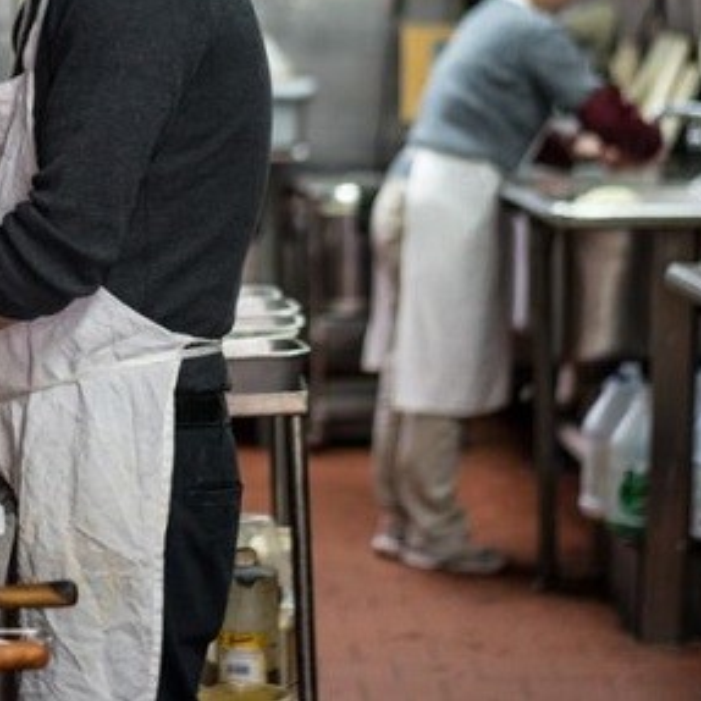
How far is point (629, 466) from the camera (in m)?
5.30
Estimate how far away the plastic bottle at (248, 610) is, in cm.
339.5
